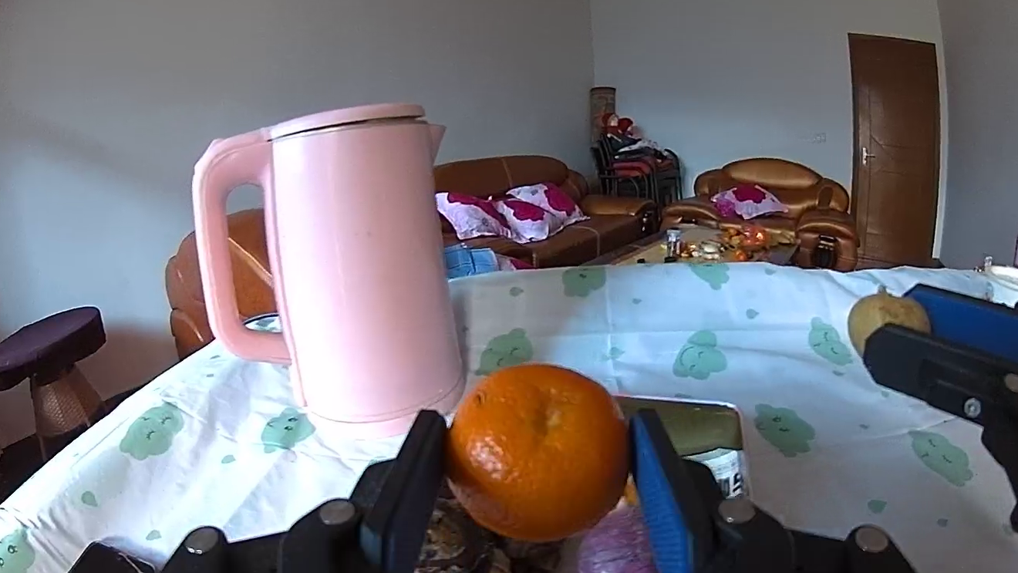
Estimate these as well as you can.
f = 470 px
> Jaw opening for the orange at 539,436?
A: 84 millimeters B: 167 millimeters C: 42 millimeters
C
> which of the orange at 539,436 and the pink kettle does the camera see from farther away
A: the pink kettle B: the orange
A
